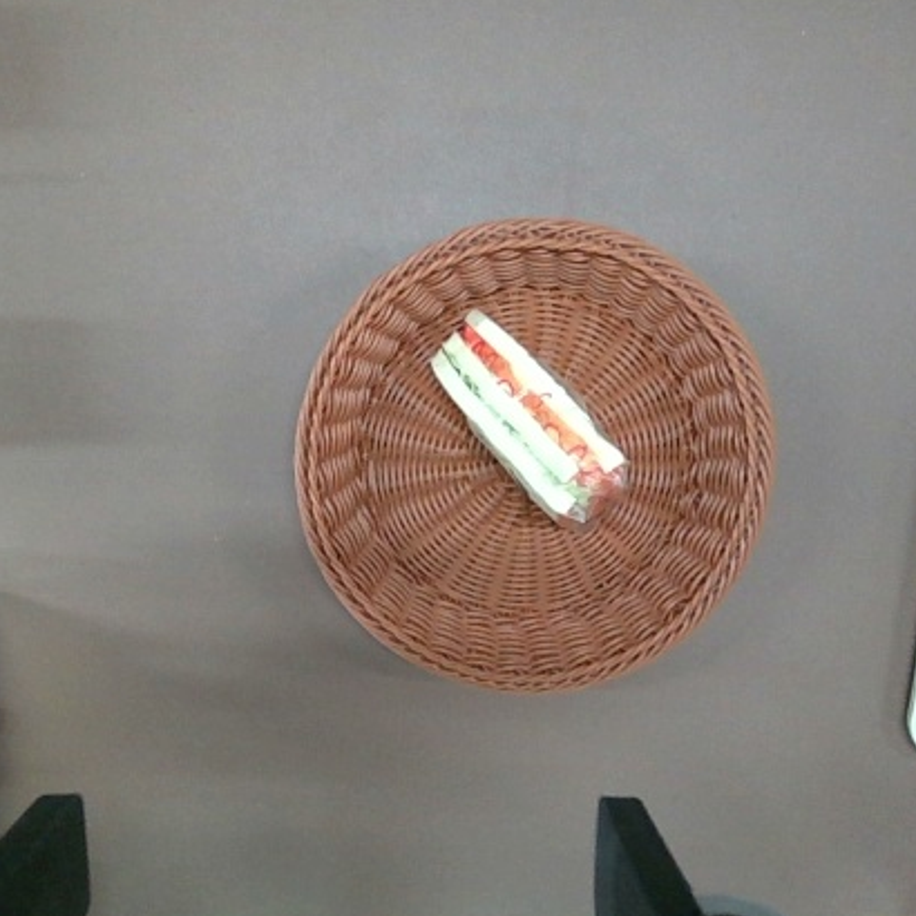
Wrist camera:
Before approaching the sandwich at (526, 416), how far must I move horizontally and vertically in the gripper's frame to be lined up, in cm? In the gripper frame, pointing the fingers straight at the sandwich at (526, 416) calls for a shift of 7.7 cm right and 6.2 cm up.
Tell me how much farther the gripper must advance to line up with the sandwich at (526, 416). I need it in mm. Counting only the direction the gripper points, the sandwich at (526, 416) is ahead of the jaw tips by 335 mm.
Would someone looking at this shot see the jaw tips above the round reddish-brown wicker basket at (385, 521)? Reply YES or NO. NO.
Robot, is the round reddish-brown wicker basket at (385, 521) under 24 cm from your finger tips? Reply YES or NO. NO
